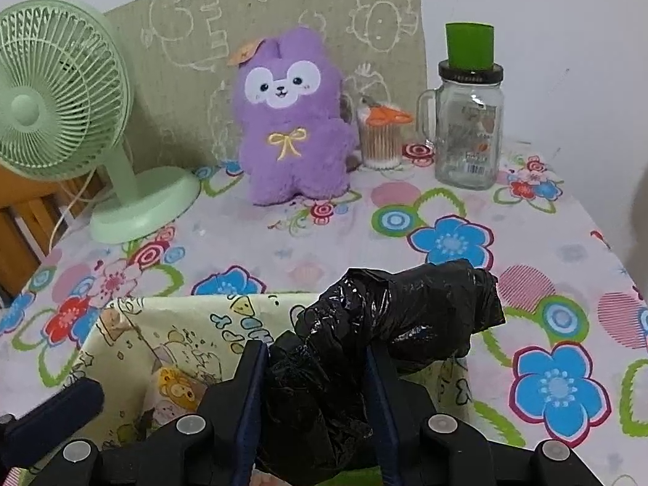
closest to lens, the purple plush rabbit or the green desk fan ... the green desk fan
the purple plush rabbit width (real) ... 0.117 m
